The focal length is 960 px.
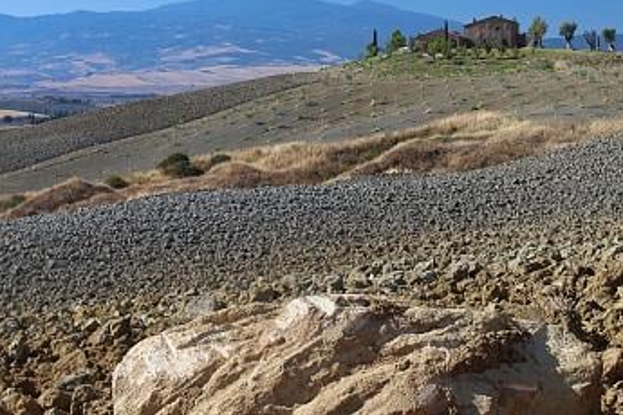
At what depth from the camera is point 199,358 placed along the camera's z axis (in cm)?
656

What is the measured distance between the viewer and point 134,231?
1451cm

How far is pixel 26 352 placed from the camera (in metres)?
9.70

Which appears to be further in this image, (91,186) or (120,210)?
(91,186)

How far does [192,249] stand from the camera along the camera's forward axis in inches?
523

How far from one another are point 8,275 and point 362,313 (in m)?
7.91

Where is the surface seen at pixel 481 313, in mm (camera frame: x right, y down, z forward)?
(1166, 721, 6593)

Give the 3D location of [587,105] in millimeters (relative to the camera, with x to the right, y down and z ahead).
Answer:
(10240, -3774, 34956)

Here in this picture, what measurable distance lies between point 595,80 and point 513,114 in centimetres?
1310

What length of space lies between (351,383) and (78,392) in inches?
124

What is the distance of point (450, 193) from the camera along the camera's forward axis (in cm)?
1572

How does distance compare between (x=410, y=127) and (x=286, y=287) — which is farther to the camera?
(x=410, y=127)

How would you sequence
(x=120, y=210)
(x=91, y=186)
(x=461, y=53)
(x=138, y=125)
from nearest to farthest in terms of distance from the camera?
(x=120, y=210) → (x=91, y=186) → (x=138, y=125) → (x=461, y=53)

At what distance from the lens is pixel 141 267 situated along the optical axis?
12.6 m

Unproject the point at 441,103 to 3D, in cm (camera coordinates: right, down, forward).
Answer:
(599, -478, 4375)

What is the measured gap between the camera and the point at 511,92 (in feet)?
144

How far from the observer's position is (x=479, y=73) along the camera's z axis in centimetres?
5417

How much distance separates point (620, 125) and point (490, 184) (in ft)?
34.0

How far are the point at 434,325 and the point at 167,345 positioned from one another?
1887mm

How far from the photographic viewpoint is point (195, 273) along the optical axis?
12.1 m

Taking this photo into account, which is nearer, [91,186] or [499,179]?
[499,179]

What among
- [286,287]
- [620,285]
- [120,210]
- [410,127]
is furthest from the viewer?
[410,127]

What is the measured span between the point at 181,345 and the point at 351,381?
1.46 metres
